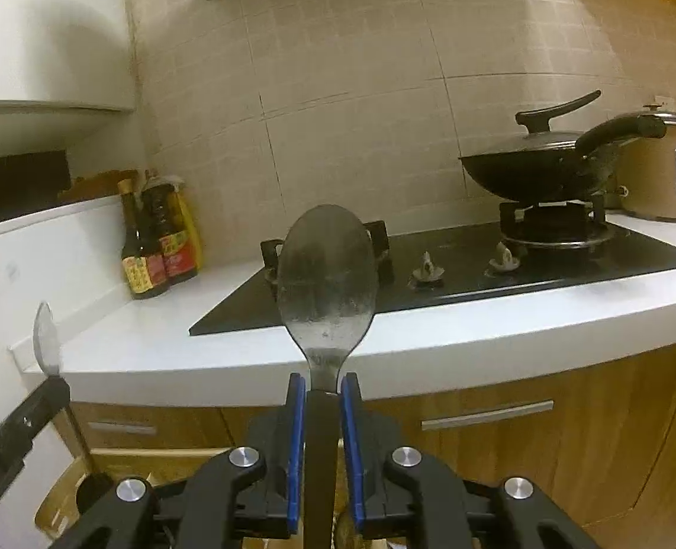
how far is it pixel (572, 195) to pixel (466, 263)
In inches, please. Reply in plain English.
Straight-line distance, pixel (572, 195) to pixel (466, 263): 8.8 in.
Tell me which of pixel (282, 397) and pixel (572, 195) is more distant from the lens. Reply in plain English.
Between pixel (282, 397) and pixel (572, 195), the object deeper in the scene is pixel (572, 195).
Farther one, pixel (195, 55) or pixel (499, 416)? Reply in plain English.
Of pixel (195, 55) and pixel (499, 416), the more remote from the camera is pixel (195, 55).
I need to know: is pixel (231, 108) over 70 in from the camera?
no
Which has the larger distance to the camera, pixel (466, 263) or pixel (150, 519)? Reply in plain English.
Of pixel (466, 263) and pixel (150, 519), the one with the larger depth is pixel (466, 263).
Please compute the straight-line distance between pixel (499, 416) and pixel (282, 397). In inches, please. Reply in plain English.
The distance from pixel (499, 416) to pixel (282, 397) is 8.9 in.
